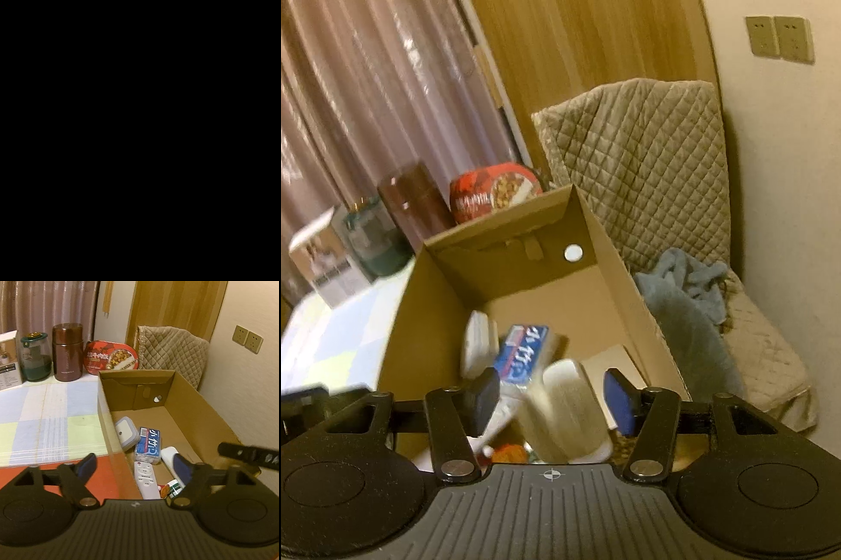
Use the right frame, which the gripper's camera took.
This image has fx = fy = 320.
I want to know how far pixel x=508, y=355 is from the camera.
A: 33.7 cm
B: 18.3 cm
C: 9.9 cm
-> A
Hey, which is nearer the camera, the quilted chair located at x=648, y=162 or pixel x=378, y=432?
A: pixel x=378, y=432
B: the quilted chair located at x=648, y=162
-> A
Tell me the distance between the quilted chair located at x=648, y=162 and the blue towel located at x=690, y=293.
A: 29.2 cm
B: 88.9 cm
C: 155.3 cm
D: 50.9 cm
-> A
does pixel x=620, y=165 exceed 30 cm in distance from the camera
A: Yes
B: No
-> A
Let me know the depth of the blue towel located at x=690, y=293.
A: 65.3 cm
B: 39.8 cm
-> A
